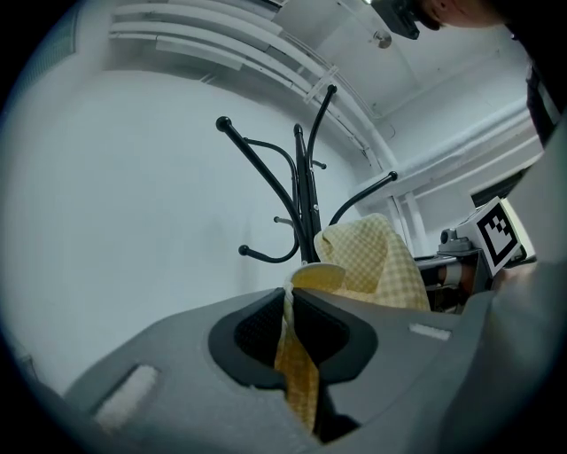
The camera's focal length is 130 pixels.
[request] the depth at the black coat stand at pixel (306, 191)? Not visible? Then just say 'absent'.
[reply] 0.262 m
